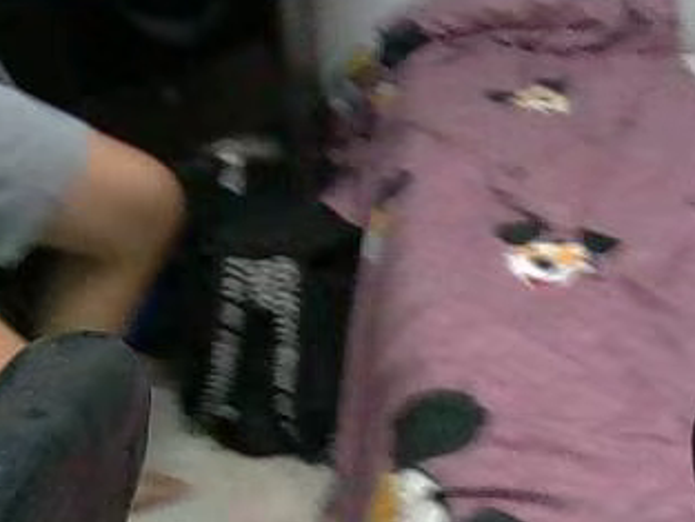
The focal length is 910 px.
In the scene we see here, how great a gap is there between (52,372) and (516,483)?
55.4 cm

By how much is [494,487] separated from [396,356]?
8.93 inches

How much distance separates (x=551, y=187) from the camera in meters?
1.037

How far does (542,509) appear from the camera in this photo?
576mm

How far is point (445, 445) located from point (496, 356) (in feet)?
0.387

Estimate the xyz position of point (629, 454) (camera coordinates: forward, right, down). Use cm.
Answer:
(61.9, 20.0, 13.7)

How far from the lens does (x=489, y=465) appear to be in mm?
625

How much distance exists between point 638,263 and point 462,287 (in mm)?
173

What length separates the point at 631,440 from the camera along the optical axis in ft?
2.082

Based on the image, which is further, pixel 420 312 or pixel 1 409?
pixel 420 312

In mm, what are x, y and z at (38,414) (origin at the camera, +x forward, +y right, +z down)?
(77, -26, 13)

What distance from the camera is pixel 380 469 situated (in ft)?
2.344

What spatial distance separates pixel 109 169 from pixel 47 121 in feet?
0.258

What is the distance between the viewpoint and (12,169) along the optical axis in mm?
929

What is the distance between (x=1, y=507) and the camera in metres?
0.064

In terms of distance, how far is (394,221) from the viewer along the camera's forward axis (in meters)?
1.055

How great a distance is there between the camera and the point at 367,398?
2.829 feet

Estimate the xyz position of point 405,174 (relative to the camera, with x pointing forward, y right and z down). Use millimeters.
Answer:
(1145, 73, -107)

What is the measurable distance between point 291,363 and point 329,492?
0.637 feet
